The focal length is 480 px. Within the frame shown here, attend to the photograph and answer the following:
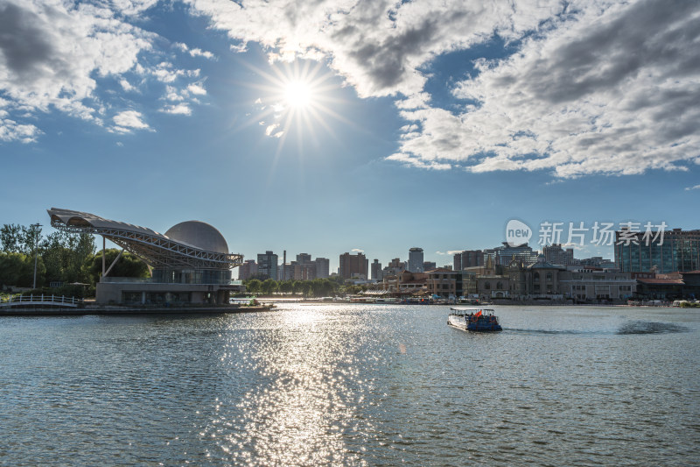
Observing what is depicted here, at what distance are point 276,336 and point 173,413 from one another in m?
40.7

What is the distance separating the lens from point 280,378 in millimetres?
36469

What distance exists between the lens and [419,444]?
21.8 metres

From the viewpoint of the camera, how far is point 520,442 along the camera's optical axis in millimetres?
22031

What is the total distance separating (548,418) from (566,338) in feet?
139

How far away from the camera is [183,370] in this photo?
3912 cm

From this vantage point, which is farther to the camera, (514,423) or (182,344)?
(182,344)

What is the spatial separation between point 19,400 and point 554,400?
3262 cm

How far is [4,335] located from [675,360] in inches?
3001

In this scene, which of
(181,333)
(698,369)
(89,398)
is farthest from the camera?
(181,333)

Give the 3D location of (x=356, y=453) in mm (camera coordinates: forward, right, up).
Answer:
(20688, 285, -9554)

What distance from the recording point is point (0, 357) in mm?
43625

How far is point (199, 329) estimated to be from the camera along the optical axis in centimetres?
7362

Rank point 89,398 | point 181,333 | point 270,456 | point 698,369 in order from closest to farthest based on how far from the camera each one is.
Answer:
point 270,456 → point 89,398 → point 698,369 → point 181,333

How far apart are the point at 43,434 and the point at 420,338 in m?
48.1

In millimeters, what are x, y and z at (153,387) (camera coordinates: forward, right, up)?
(32500, -13424, -10524)

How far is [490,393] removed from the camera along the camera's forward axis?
31391mm

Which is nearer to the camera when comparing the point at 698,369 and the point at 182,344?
the point at 698,369

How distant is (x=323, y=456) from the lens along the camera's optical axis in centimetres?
2027

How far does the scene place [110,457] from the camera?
65.8 feet

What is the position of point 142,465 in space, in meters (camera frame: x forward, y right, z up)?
(19.22, -8.40, -9.37)

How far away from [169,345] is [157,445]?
111ft

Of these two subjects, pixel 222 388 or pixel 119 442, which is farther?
pixel 222 388
